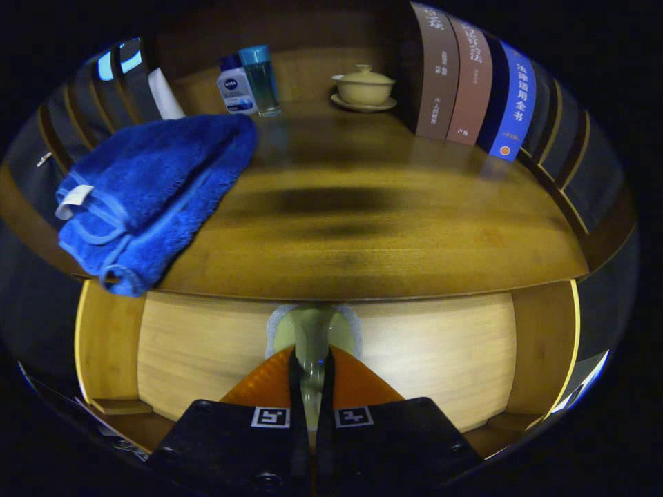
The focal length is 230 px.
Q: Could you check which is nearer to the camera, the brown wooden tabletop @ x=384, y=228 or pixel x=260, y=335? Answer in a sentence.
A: Of pixel x=260, y=335 and the brown wooden tabletop @ x=384, y=228, the one nearer the lens is the brown wooden tabletop @ x=384, y=228.
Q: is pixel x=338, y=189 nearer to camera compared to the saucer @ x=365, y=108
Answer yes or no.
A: yes
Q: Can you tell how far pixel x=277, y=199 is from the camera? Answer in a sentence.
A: Along the camera's viewing axis, pixel x=277, y=199 is 15.2 cm out.
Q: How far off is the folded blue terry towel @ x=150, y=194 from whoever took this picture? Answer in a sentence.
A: The folded blue terry towel @ x=150, y=194 lies at roughly 10.2 cm from the camera.
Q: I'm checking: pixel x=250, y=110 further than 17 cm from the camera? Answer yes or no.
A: yes
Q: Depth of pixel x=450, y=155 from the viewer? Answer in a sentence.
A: Pixel x=450, y=155 is at a depth of 18.3 cm.
